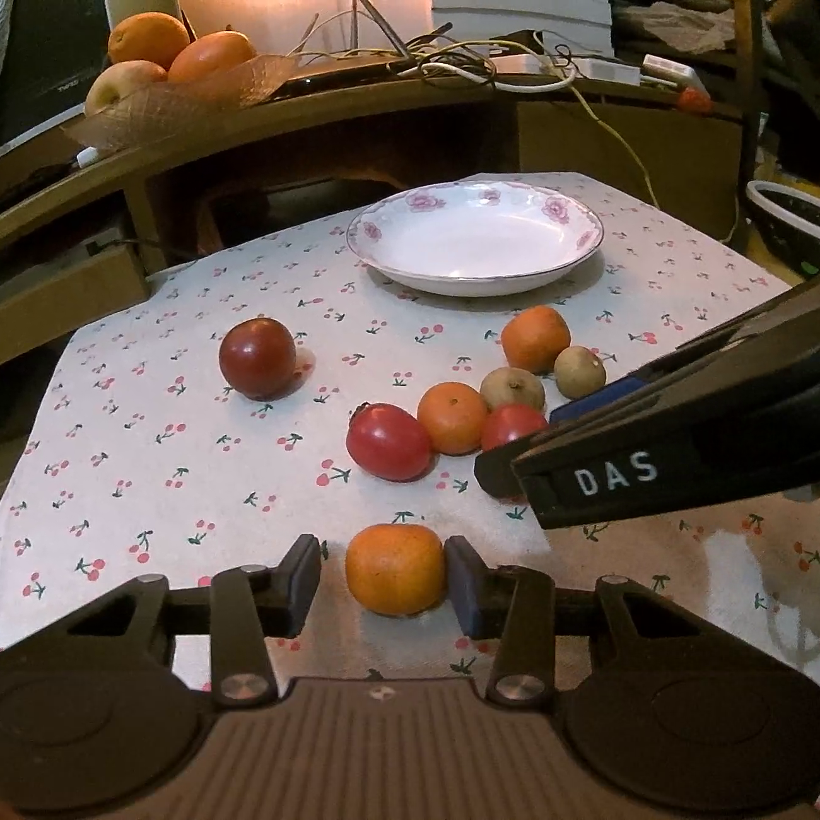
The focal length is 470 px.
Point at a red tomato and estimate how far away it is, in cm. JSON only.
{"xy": [385, 439], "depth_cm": 18.7}
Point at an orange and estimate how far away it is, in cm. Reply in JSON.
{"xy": [396, 571], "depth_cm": 14.1}
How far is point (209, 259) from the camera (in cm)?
40.0
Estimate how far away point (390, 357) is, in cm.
26.3
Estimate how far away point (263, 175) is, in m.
0.45
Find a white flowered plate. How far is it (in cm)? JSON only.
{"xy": [452, 237], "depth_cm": 34.5}
